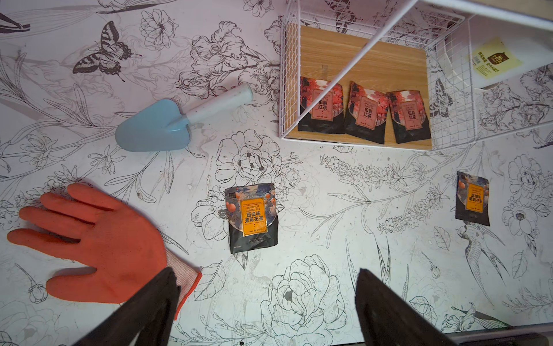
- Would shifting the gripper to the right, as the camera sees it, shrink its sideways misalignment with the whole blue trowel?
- no
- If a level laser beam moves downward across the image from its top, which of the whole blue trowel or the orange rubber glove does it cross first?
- the whole blue trowel
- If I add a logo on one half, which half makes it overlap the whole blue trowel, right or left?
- left
